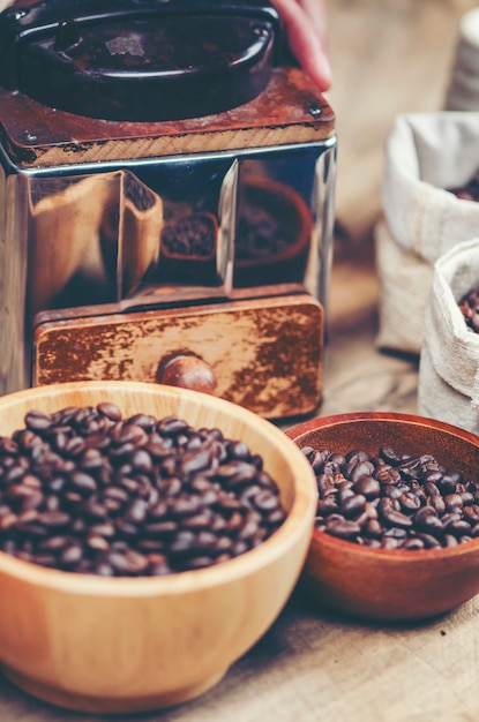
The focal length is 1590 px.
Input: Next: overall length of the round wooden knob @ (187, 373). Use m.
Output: 0.020 m
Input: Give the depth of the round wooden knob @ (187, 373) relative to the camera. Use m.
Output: 0.539 m
